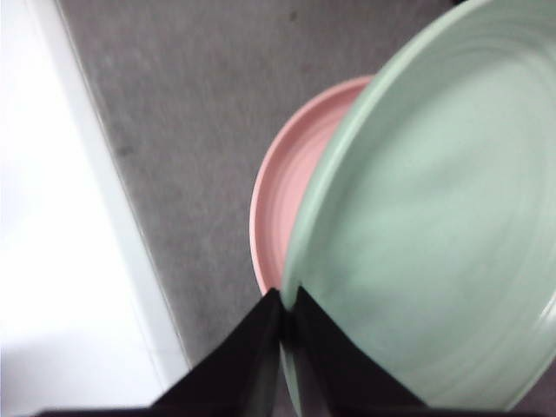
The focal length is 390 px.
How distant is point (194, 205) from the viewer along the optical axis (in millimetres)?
253

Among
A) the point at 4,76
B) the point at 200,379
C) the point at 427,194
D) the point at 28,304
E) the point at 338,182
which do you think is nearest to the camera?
the point at 200,379

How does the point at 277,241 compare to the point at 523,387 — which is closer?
the point at 523,387

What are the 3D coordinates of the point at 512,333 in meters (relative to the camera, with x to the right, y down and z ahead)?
(0.107, 0.059, 0.185)

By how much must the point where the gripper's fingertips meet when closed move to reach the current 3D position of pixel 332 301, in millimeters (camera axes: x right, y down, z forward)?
(16, 5, 19)

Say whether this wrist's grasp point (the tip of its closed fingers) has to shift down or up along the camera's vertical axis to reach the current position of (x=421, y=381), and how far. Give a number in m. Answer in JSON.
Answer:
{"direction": "down", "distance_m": 0.046}

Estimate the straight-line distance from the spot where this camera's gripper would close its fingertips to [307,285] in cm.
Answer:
1.2

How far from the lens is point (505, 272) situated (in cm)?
18.0

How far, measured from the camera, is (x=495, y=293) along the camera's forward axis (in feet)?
0.593

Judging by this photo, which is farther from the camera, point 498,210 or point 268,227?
point 268,227

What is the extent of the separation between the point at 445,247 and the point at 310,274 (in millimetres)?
62

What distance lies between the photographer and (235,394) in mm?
69

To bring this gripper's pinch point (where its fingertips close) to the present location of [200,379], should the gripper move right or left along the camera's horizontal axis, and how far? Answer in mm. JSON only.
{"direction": "left", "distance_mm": 17}

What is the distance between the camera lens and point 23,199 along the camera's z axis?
237 millimetres

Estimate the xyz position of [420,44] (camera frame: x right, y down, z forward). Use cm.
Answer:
(3.4, -4.1, 9.8)

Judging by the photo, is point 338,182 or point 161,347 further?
point 161,347

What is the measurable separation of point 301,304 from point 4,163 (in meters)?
0.226

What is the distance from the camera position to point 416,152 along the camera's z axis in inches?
5.38

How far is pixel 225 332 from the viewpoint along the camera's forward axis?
0.791ft

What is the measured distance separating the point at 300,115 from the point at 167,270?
0.125m

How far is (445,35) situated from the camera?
106 mm

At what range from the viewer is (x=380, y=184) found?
0.442 feet

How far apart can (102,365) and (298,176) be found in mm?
160

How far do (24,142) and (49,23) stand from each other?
0.085m

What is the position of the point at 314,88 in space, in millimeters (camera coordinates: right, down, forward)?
(22, -87, 285)

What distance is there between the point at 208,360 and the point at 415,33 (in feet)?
1.008

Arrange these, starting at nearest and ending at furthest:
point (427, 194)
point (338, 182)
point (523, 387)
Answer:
point (338, 182)
point (427, 194)
point (523, 387)
